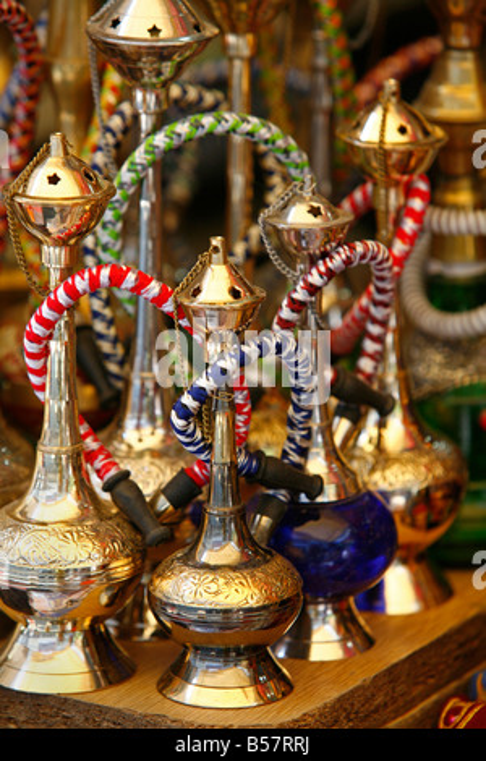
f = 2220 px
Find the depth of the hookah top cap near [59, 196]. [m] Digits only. 1.28
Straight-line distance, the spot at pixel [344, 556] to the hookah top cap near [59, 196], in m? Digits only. 0.29
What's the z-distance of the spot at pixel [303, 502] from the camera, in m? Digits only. 1.38
